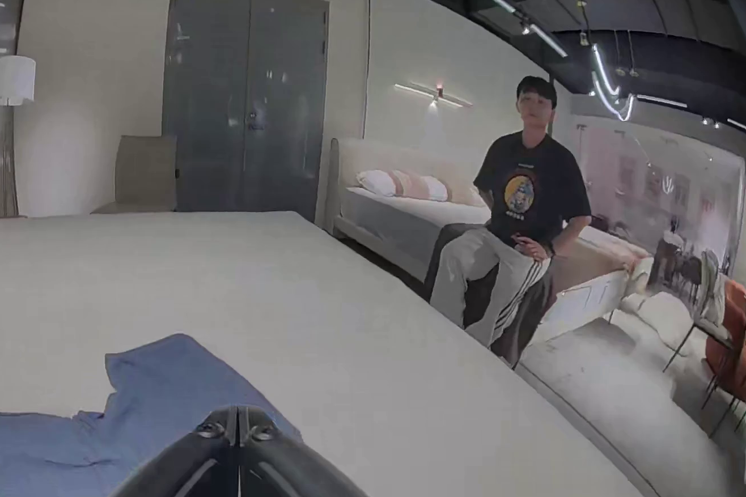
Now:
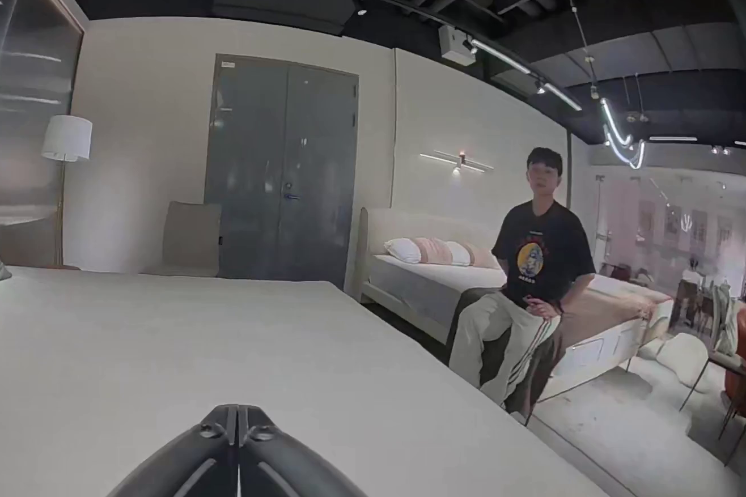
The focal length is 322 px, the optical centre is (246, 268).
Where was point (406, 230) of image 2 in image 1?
[379, 162]
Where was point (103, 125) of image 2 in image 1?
[51, 66]
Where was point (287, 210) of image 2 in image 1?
[252, 142]
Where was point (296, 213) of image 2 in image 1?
[261, 145]
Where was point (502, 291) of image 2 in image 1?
[487, 227]
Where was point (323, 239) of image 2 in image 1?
[291, 171]
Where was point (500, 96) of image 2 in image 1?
[482, 32]
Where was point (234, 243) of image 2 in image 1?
[192, 177]
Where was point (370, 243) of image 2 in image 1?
[341, 175]
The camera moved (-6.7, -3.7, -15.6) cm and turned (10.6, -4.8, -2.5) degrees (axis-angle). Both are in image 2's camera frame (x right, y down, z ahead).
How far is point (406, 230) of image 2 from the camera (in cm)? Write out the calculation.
Match in image 1: (379, 162)
Lens distortion: too large to triangulate
Estimated depth ≈ 289.0 cm
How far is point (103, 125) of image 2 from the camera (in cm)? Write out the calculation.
Match in image 1: (51, 66)
Lens distortion: too large to triangulate
Estimated depth ≈ 265.7 cm
